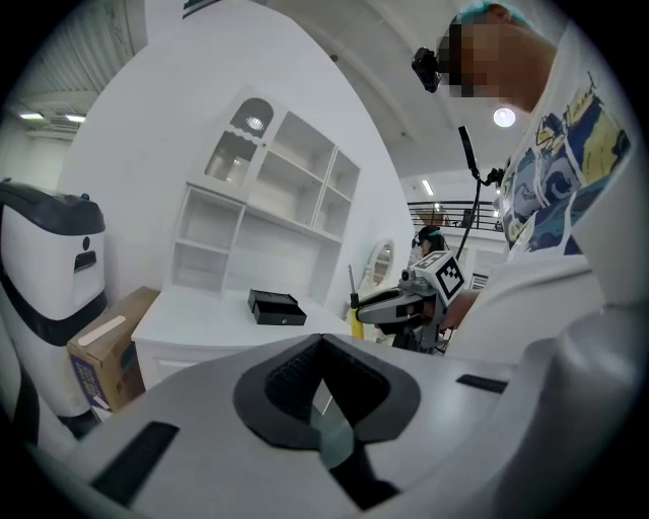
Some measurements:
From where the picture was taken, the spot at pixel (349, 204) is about 111 cm away.
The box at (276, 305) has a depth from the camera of 74 cm.
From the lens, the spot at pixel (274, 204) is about 98 cm away.
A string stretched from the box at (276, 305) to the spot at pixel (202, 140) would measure 88 cm.
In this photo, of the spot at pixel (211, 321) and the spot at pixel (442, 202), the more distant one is the spot at pixel (442, 202).
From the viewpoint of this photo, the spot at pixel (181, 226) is 54 cm away.
